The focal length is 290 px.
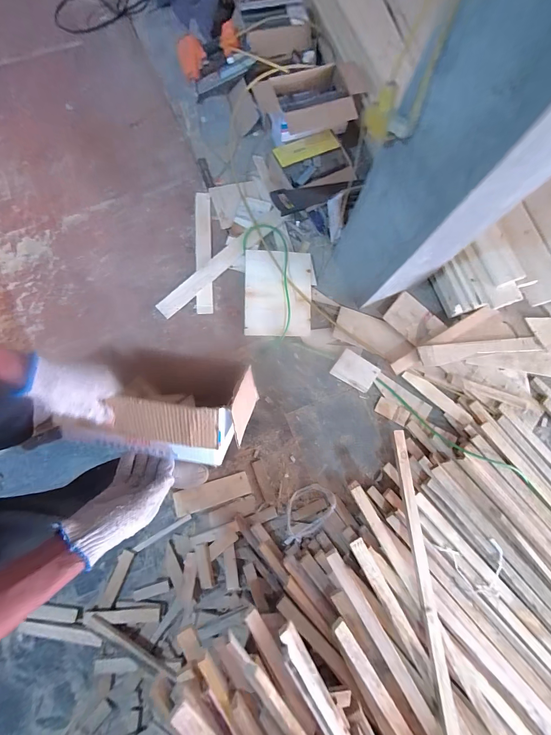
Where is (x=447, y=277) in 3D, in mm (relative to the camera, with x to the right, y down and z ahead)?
(609, -316, 1016)

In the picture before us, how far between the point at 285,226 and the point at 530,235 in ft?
3.049

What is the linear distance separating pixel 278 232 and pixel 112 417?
1.033 meters

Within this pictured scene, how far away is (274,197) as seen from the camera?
44.20 inches

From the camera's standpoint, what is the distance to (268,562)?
885mm

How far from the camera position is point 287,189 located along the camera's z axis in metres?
1.147

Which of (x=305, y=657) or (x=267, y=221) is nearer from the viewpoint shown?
(x=305, y=657)

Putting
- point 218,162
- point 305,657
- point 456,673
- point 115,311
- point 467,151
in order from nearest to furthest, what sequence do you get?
point 467,151
point 305,657
point 456,673
point 115,311
point 218,162

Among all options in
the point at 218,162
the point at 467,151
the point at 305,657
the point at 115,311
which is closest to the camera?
the point at 467,151

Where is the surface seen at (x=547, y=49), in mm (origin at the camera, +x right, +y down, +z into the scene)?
(350, -409, 370)

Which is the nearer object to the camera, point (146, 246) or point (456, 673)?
point (456, 673)

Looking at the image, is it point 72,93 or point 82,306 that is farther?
point 72,93

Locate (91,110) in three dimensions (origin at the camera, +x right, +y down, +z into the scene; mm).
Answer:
(-873, -1217, 1364)

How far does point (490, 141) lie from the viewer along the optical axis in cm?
47.6

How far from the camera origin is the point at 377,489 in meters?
1.006

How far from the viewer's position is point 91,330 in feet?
3.551

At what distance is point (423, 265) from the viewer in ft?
2.906

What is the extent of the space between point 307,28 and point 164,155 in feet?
2.679

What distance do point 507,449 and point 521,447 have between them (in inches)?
2.57

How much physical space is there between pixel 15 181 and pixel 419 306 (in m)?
1.750

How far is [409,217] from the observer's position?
722mm

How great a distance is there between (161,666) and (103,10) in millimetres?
2857

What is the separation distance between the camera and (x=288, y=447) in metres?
1.040
